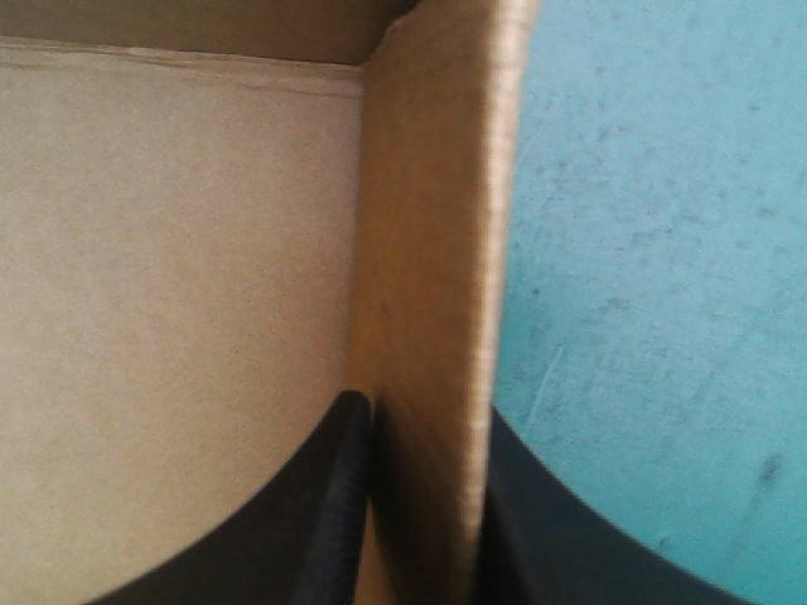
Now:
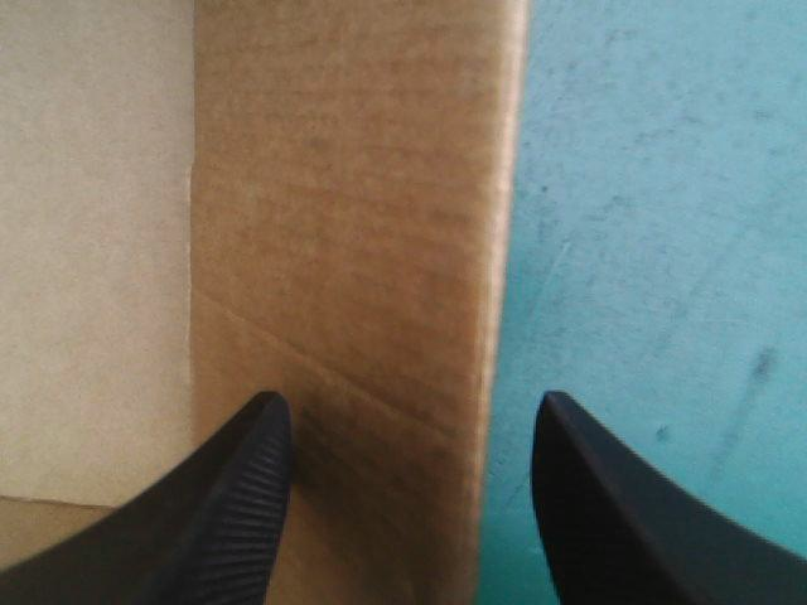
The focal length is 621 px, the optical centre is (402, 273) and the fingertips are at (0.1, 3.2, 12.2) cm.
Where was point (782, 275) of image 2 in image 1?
[789, 379]
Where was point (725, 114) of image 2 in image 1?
[727, 212]
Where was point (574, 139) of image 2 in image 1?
[566, 240]
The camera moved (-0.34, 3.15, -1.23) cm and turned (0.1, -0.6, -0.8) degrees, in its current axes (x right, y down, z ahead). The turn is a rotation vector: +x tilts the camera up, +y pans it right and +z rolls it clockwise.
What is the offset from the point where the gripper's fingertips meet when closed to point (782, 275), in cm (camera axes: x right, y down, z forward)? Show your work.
Match in image 1: (789, 379)
Lens distortion: small
With the camera's turn undone = (789, 379) rotated by (-0.1, 0.6, 0.8) degrees = (797, 386)
Disparity in y = 386 − 275 = 111 px
Pixels from centre = 386 − 273 = 113 px
Depth = (focal length × move down − pixels from centre × move ahead) ÷ disparity = (621 × 3.15 − 113 × (-1.23)) ÷ 111 = (1956.15 − (-138.99)) ÷ 111 = 2095.14 ÷ 111 = 18.9 cm
Right of the camera ≈ 11.4 cm
Down from the camera ≈ 0.1 cm
Offset = (right, down, depth) − fingertips = (11.4, 0.1, 18.9) − (0.1, 3.2, 12.2) = (11.3, -3.1, 6.7) cm
Between the fingers? no
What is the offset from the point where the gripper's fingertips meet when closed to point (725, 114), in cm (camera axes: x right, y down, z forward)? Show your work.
Match in image 1: (727, 212)
Lens distortion: small
With the camera's turn undone = (727, 212) rotated by (-0.1, 0.6, 0.8) degrees = (736, 217)
Disparity in y = 217 − 114 = 103 px
Pixels from centre = 217 − 273 = -56 px
Depth = (focal length × move down − pixels from centre × move ahead) ÷ disparity = (621 × 3.15 − (-56) × (-1.23)) ÷ 103 = (1956.15 − 68.88) ÷ 103 = 1887.27 ÷ 103 = 18.3 cm
Right of the camera = (x − centre x) × depth ÷ focal length = (725 − 402) × 18.3 ÷ 621 = 9.5 cm
Down from the camera = (y − centre y) × depth ÷ focal length = (114 − 273) × 18.3 ÷ 621 = -4.7 cm
Offset = (right, down, depth) − fingertips = (9.5, -4.7, 18.3) − (0.1, 3.2, 12.2) = (9.4, -7.9, 6.1) cm
Between the fingers? no
